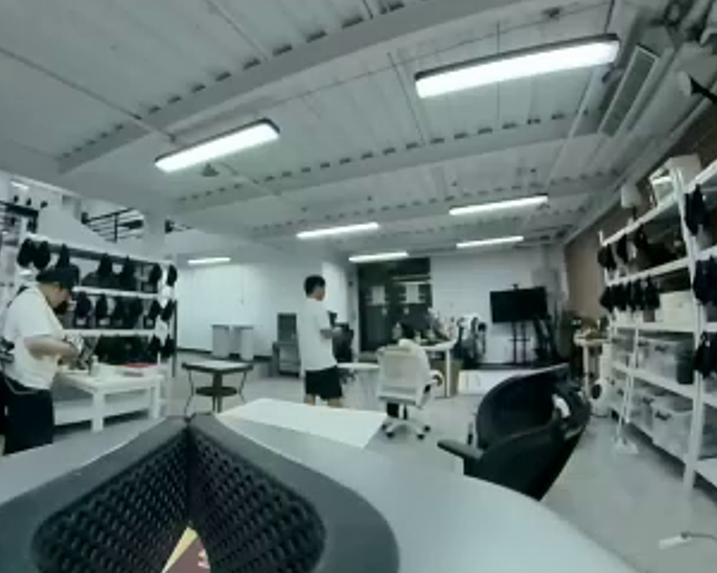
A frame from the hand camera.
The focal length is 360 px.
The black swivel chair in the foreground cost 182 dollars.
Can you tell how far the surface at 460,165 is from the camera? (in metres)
4.40
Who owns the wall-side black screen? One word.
Unknown
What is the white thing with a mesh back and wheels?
It is an office chair.
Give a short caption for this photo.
People working in a bright workshop
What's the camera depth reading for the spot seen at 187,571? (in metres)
0.52
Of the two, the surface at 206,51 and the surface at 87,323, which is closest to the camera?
surface at 206,51
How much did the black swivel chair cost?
182 dollars
